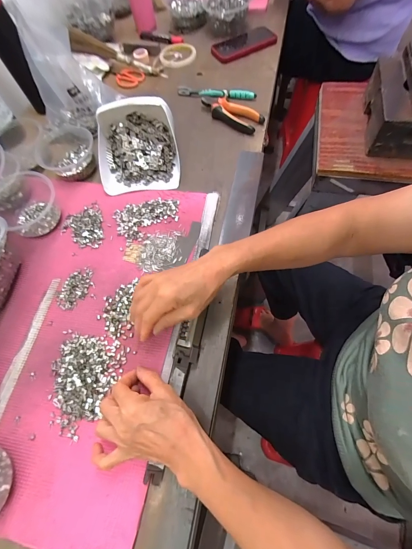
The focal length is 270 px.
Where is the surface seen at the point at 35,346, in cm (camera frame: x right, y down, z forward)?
(-25.5, 10.7, 39.8)

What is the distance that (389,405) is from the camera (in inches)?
10.02

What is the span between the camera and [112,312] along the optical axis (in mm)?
403

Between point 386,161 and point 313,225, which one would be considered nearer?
point 313,225

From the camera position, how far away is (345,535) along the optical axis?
2.237 ft

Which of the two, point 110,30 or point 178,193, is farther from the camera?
point 110,30

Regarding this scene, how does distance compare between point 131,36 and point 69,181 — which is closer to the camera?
point 69,181

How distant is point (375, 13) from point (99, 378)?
1.237 meters

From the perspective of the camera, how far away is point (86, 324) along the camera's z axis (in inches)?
15.78

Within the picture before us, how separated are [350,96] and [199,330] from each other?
2.214 ft

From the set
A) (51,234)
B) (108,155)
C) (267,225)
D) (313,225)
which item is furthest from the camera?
(267,225)

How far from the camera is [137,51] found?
27.66 inches

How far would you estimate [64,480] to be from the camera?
32.1 cm

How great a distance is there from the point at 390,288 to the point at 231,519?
0.999 feet

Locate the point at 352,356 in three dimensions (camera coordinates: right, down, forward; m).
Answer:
(0.230, 0.129, 0.417)

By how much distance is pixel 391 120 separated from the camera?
48.4cm

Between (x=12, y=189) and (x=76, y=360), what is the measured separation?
1.134 feet

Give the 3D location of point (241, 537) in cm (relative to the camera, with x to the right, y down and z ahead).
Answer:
(3.4, 25.4, 25.7)

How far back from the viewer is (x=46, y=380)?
37.3 centimetres

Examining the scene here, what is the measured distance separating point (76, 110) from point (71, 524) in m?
0.686

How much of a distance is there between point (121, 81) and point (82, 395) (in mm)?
737

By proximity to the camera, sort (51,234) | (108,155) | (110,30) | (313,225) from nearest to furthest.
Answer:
(313,225) → (51,234) → (108,155) → (110,30)

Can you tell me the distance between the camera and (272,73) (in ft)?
2.120
